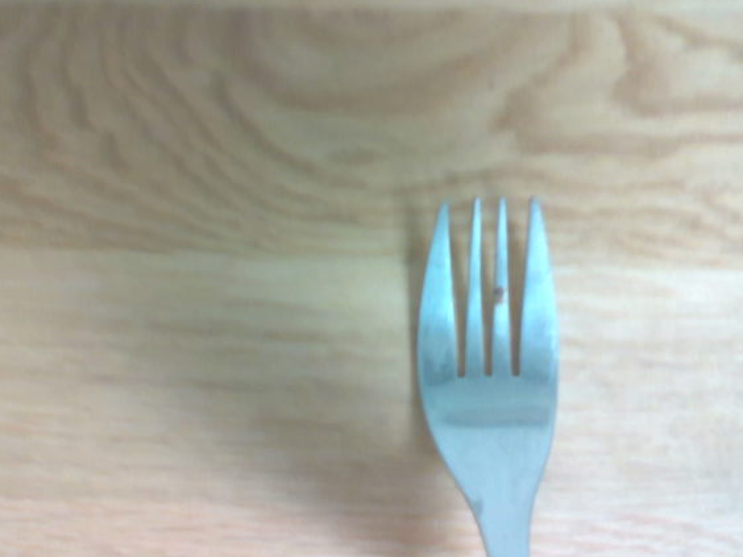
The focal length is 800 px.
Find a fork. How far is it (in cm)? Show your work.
Position in the image: (490, 422)
Edges: (420, 391), (556, 391)
Apparent size = 556 − 420 = 136 px
Actual size ≈ 2.7 cm
Depth = focal length × actual size / apparent size = 800 × 2.7 / 136 = 15.9 cm
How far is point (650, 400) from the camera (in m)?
0.175
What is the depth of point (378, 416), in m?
0.175
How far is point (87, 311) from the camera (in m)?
0.176
